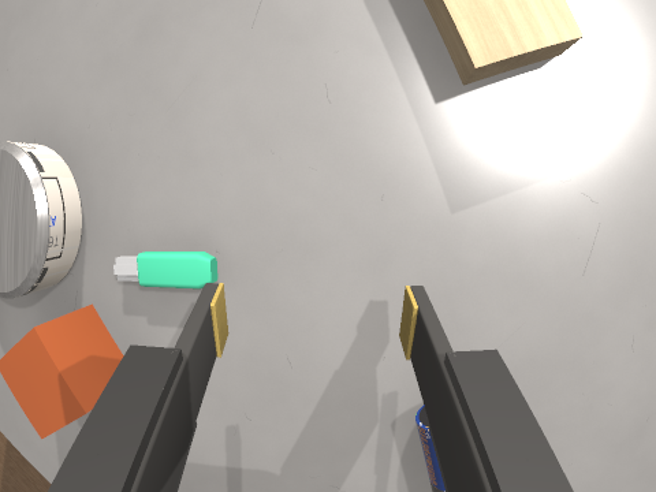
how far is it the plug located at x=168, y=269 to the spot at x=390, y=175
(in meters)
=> 0.109 m
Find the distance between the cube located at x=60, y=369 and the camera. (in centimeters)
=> 16.5 cm
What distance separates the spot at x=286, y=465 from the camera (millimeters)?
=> 205 mm
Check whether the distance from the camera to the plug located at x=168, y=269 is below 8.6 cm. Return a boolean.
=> false
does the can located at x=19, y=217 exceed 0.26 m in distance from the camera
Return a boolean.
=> false
